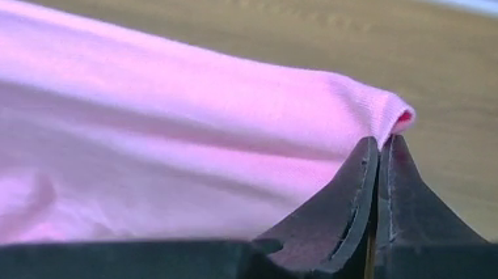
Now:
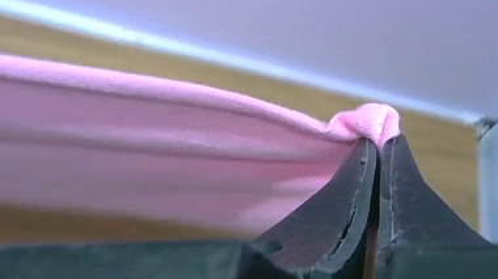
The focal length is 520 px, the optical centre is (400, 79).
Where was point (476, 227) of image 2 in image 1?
out of view
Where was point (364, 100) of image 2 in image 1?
[444, 4]
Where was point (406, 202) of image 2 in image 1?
on the gripper
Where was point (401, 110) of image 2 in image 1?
[487, 16]
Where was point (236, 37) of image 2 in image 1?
out of view
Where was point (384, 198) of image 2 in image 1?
on the gripper
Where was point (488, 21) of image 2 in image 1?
out of view
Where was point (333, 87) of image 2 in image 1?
out of view
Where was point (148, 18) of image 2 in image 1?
out of view
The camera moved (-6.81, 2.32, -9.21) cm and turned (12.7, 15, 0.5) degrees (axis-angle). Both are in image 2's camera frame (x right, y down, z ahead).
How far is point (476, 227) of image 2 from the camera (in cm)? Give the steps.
Match in image 1: out of view, so can't triangulate
Depth ≈ 69.1 cm
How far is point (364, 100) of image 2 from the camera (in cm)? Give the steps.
Match in image 1: (444, 4)
Lens distortion: small
With the camera's turn undone = (444, 4) rotated by (-12.7, -15, -0.5) degrees = (306, 121)
Parallax in x = 306 - 364 = -58 px
Pixels from centre = 306 - 400 = -94 px
Depth = (focal length × move right - pixels from centre × move ahead) / parallax = (520 × (-6.81) - (-94) × (-9.21)) / (-58) = (-3541.2 - 865.74) / (-58) = -4406.94 / (-58) = 76.0 cm
